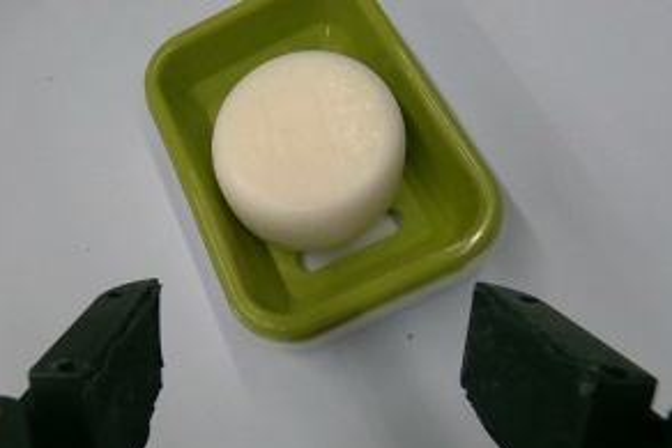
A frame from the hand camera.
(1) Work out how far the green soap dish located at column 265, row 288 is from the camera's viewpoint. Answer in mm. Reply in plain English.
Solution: In this image, the depth of the green soap dish located at column 265, row 288 is roughly 175 mm.
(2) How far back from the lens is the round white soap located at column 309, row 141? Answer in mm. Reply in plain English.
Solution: The distance from the camera to the round white soap located at column 309, row 141 is 159 mm.
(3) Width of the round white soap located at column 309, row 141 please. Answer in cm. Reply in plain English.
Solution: The real width of the round white soap located at column 309, row 141 is roughly 6.2 cm.
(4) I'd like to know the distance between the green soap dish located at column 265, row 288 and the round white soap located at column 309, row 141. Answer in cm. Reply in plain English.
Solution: The distance from the green soap dish located at column 265, row 288 to the round white soap located at column 309, row 141 is 5.2 cm.
